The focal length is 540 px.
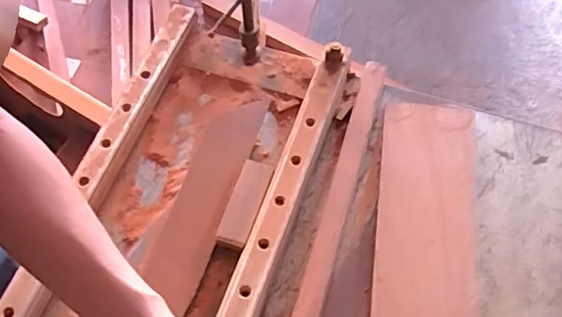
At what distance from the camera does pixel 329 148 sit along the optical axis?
2.051 feet

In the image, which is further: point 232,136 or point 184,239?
point 232,136

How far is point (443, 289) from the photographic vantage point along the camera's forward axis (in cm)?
54.3

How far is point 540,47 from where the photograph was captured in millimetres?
1705

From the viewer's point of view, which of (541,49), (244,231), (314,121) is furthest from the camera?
(541,49)

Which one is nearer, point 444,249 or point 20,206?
point 20,206

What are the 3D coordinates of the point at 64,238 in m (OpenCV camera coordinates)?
(-0.158, 0.058, 0.384)

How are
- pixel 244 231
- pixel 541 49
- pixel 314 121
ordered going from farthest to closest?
pixel 541 49 → pixel 314 121 → pixel 244 231

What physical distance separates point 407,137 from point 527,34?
4.278ft

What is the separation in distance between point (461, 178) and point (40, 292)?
1.496ft

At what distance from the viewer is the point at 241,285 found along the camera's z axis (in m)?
0.52

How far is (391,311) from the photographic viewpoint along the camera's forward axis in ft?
1.74

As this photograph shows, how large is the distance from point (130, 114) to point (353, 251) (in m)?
0.29

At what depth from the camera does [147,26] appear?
1.56 m

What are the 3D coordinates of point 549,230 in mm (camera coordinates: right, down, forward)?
(277, 75, 580)

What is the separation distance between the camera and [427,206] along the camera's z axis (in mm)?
590

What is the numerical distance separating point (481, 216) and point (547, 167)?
100mm

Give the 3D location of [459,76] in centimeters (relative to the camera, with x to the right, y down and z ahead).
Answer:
(52.8, -24.4, 166.0)

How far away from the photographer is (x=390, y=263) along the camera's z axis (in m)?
0.56

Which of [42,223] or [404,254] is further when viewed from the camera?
[404,254]

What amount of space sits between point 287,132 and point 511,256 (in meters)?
0.27

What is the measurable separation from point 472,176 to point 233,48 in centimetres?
31.7

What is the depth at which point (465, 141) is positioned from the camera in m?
0.62
